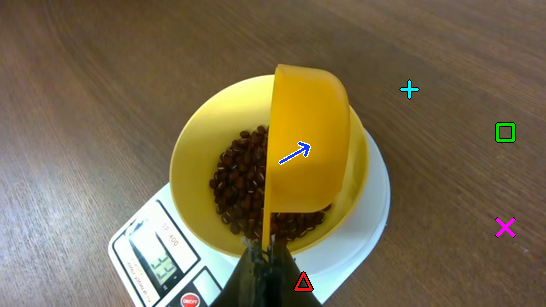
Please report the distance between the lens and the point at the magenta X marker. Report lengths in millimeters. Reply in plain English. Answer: It's 198 mm away.
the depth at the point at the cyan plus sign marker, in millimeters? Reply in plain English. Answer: Estimated at 263 mm.
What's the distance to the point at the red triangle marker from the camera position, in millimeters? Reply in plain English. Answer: Maybe 66 mm.
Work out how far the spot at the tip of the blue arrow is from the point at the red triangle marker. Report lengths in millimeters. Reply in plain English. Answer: They're about 58 mm apart.
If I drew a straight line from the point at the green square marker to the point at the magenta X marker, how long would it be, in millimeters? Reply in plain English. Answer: The distance is about 82 mm.
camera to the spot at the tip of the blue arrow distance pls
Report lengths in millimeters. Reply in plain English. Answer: It's 113 mm away.
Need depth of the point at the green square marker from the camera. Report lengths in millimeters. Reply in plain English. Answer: Depth: 228 mm.
